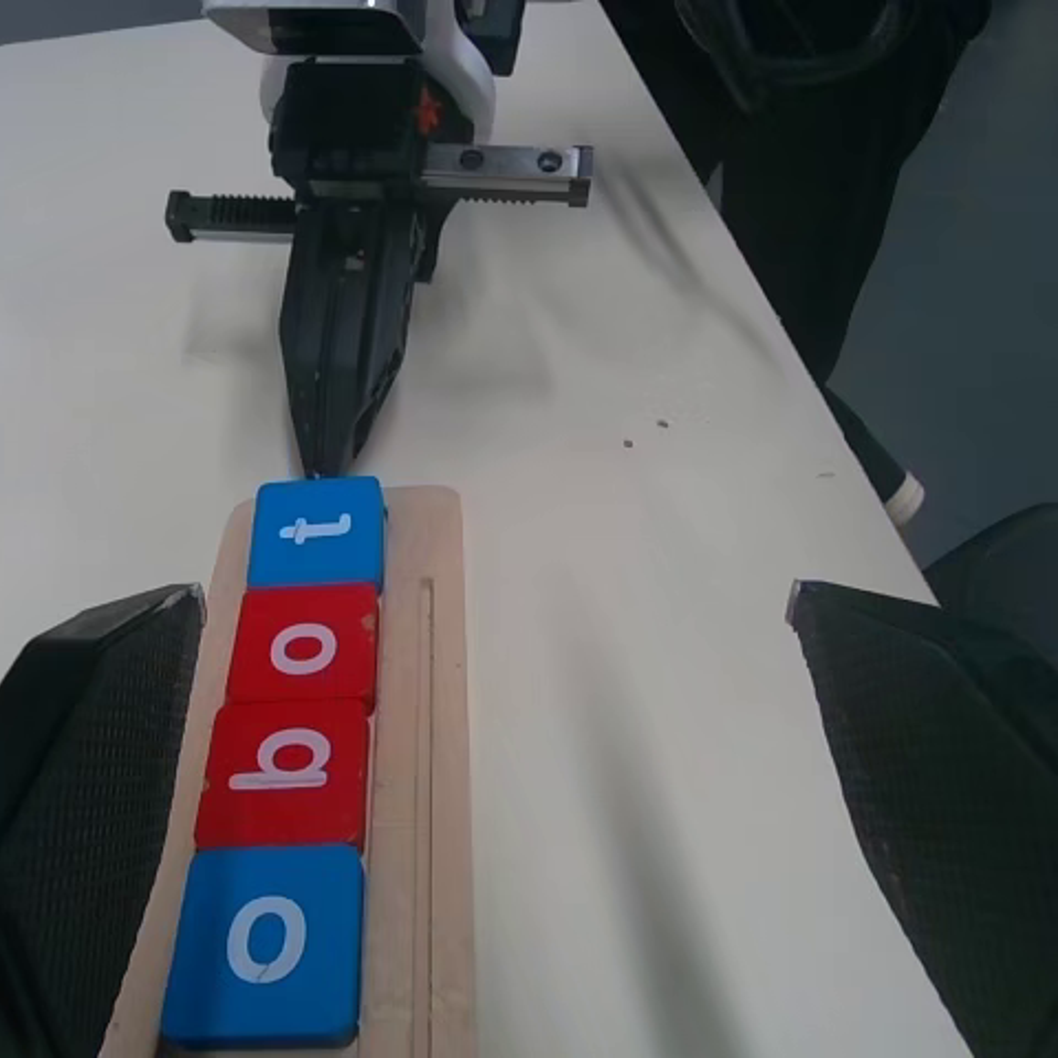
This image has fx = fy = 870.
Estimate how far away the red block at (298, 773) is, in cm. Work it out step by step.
True span ≈ 3.1 cm
Edges: (206, 773), (366, 773)
Span in the image = 366 - 206 = 160 px
Distance from the camera = focal length × true span / span in the image = 870 × 3.1 / 160 = 16.9 cm
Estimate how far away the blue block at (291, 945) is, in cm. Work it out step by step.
True span ≈ 3.1 cm
Edges: (177, 945), (360, 945)
Span in the image = 360 - 177 = 183 px
Distance from the camera = focal length × true span / span in the image = 870 × 3.1 / 183 = 14.7 cm
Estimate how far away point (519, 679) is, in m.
0.190
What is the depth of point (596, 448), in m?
0.240
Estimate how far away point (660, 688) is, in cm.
18.6
